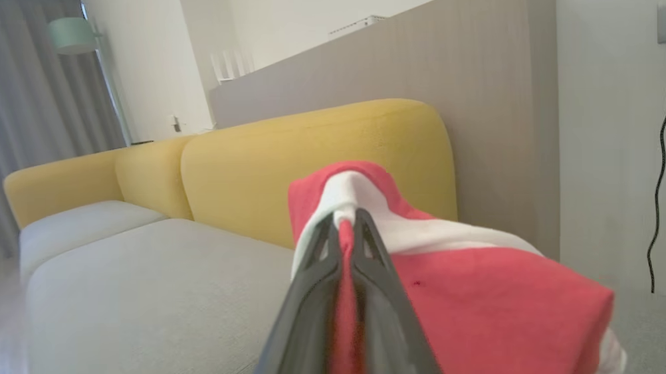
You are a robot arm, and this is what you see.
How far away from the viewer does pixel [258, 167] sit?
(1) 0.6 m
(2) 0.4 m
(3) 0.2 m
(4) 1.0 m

(4)

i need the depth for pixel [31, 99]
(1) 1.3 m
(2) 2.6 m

(2)

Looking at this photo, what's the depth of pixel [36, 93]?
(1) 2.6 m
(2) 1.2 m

(1)

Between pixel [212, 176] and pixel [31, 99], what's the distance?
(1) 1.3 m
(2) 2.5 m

(2)

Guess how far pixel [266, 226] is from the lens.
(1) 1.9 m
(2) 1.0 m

(2)

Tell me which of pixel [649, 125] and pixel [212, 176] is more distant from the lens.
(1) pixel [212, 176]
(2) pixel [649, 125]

(1)

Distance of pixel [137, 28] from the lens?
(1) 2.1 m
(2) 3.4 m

(1)

